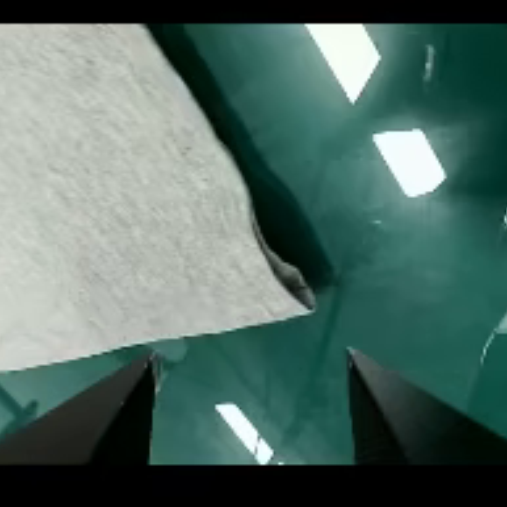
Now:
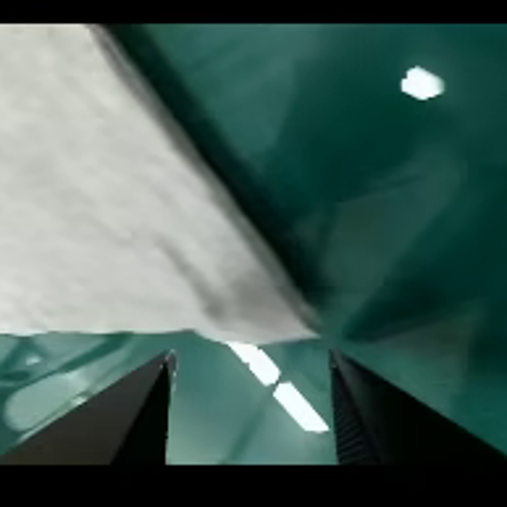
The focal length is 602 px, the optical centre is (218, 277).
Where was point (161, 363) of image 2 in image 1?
on the gripper
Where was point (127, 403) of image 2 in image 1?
on the gripper
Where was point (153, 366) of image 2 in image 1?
on the gripper
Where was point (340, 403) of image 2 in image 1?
on the gripper
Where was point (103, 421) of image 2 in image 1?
on the gripper
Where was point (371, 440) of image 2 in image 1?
on the gripper
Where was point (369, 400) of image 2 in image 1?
on the gripper
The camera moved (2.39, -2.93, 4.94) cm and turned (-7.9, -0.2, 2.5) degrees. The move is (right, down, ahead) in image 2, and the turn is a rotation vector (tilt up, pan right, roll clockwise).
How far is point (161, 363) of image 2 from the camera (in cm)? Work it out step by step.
Same point in image 1: it moves with the camera, so can't triangulate
Depth ≈ 15.5 cm
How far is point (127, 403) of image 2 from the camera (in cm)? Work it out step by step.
Same point in image 1: it moves with the camera, so can't triangulate
Depth ≈ 13.0 cm
